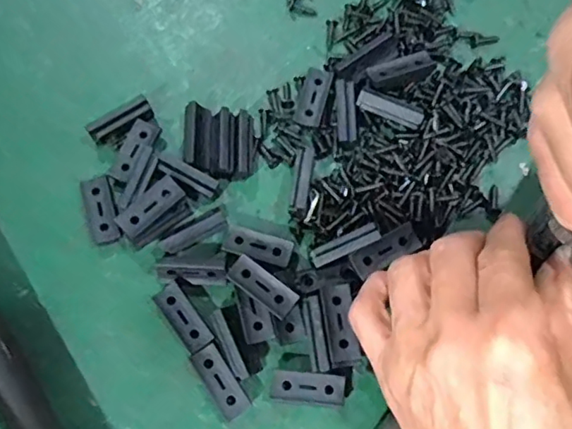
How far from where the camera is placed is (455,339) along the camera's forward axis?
203 millimetres

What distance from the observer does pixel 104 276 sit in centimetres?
28.5

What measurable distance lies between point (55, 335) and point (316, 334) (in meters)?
0.13

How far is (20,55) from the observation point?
1.056 ft

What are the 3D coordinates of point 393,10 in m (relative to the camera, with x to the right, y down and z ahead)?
(0.061, -0.116, 0.321)

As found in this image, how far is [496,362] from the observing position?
0.19 meters

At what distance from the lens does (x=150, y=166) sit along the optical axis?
0.950 ft

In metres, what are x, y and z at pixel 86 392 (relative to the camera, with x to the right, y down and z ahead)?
(-0.096, 0.086, 0.272)

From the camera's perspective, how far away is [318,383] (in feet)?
0.87

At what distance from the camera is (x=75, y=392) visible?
271 millimetres

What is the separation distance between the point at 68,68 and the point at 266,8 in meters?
0.12

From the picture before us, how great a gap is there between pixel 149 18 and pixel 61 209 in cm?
12.2

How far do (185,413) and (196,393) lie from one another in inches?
0.41

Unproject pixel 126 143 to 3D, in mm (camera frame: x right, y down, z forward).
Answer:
(-85, -38, 300)

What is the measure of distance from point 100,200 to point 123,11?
0.386 feet

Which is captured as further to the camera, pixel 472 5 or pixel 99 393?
pixel 472 5

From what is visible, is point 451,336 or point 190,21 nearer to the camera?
point 451,336

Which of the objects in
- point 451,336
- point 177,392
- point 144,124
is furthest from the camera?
point 144,124

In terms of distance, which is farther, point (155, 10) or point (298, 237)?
point (155, 10)

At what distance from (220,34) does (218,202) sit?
3.98 inches

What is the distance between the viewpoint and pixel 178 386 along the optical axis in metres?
0.27

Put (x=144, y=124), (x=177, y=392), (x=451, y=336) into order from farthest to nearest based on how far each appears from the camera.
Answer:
(x=144, y=124) > (x=177, y=392) > (x=451, y=336)

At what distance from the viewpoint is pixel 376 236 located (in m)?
0.27
